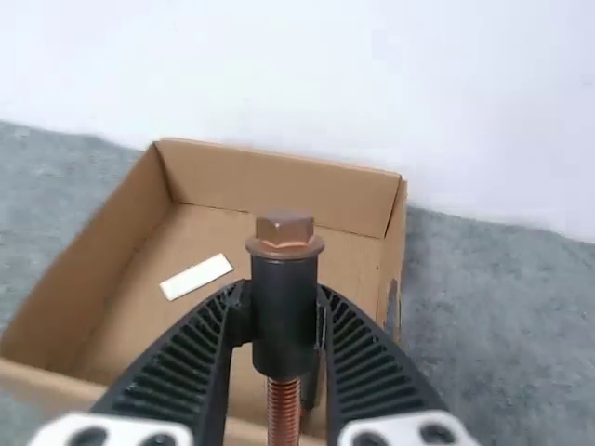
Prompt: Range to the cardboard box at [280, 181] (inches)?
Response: 12.4 inches.

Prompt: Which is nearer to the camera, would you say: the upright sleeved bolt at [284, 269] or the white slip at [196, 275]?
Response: The upright sleeved bolt.

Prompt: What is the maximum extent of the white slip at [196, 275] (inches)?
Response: 2.0 inches.

